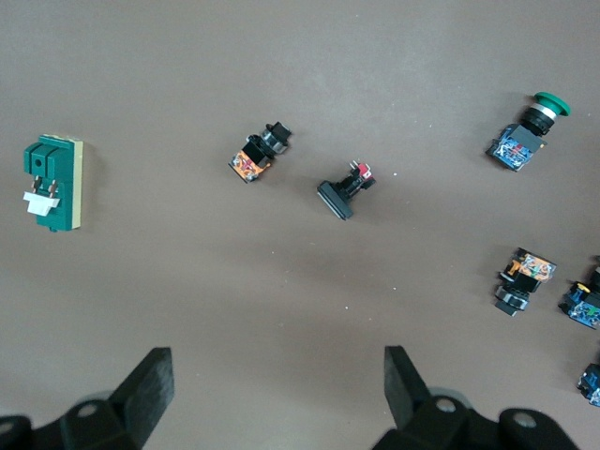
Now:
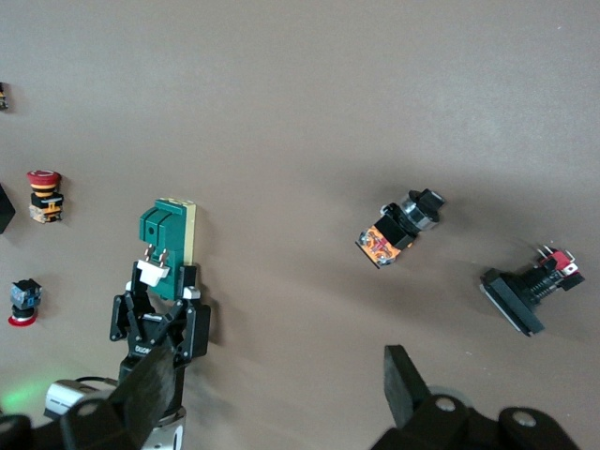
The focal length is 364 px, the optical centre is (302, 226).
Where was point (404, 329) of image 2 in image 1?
[268, 232]
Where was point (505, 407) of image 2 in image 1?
[337, 278]
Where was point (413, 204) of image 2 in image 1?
[269, 133]
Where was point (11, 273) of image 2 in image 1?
out of view
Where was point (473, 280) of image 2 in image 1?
[313, 190]
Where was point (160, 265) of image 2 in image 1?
[50, 196]
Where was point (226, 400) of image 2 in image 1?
[121, 319]
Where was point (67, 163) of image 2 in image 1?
out of view
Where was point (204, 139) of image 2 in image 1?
[89, 79]
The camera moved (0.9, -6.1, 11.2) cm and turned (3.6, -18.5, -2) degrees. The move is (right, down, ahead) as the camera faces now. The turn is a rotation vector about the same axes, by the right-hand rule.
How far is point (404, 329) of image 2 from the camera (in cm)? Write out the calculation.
Same point in image 1: (268, 232)
Lens distortion: small
With the camera's turn undone = (268, 232) rotated by (-3.6, 18.5, 2) degrees = (387, 256)
Disparity in y = 256 - 329 = -73 px
Pixels from centre = 256 - 226 = 30 px
Depth = (focal length × move down - pixels from centre × move ahead) / disparity = (364 × (-6.1) - 30 × 11.2) / (-73) = (-2220.4 - 336) / (-73) = -2556.4 / (-73) = 35.0 cm
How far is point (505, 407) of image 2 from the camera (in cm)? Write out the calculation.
Same point in image 1: (337, 278)
Lens distortion: small
With the camera's turn undone = (337, 278) rotated by (-3.6, 18.5, 2) degrees = (463, 311)
Disparity in y = 311 - 407 = -96 px
Pixels from centre = 311 - 226 = 85 px
Depth = (focal length × move down - pixels from centre × move ahead) / disparity = (364 × (-6.1) - 85 × 11.2) / (-96) = (-2220.4 - 952) / (-96) = -3172.4 / (-96) = 33.0 cm
